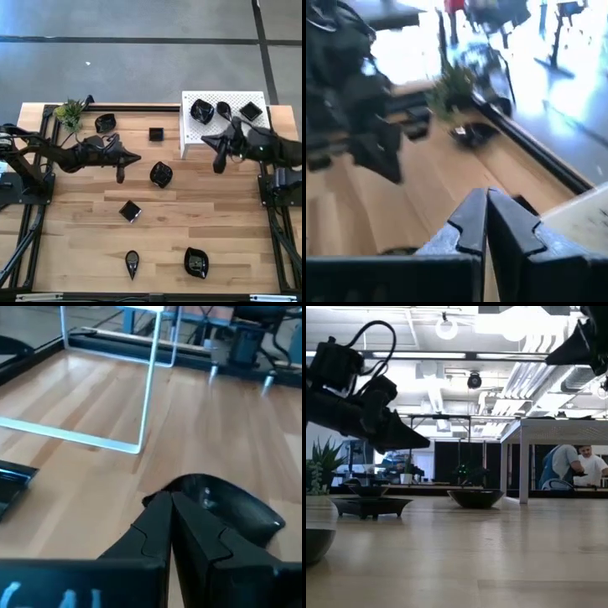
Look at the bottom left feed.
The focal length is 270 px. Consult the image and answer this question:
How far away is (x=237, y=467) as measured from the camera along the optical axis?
0.995ft

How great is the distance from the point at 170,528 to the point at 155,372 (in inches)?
18.62

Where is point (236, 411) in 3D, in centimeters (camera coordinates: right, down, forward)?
(13.2, -7.1, 42.1)

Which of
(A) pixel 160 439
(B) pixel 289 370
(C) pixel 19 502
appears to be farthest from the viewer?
(B) pixel 289 370

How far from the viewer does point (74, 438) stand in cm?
30.7

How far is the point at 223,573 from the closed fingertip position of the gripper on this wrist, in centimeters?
5.6

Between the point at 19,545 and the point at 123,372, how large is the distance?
0.372m

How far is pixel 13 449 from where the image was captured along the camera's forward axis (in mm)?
280

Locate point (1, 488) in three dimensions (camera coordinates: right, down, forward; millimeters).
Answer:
(-128, 27, 230)

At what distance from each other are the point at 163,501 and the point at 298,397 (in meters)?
0.499

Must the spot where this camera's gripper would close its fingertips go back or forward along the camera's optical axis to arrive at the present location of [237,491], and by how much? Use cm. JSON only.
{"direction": "forward", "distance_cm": 11.7}

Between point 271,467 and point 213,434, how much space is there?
83mm

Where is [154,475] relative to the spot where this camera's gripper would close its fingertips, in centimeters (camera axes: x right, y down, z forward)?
(-0.6, -0.2, 16.8)

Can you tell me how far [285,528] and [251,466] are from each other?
0.286 feet

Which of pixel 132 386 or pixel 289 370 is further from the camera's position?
pixel 289 370

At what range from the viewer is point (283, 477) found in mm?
299

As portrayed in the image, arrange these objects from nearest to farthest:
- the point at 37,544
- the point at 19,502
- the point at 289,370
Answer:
the point at 37,544 < the point at 19,502 < the point at 289,370

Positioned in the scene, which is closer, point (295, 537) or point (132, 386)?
point (295, 537)

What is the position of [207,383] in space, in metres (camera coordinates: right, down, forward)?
(0.104, -0.135, 0.499)

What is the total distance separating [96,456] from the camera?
28.8cm

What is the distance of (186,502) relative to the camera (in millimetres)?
93

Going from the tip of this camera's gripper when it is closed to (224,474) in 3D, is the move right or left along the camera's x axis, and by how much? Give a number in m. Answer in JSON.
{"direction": "right", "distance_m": 0.069}

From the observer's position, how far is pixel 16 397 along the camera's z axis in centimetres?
37.1

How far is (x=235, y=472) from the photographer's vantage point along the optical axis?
0.970 ft

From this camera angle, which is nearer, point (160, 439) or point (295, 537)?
point (295, 537)

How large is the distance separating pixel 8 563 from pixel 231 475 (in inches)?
10.93

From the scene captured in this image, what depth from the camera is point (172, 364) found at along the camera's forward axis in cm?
54.9
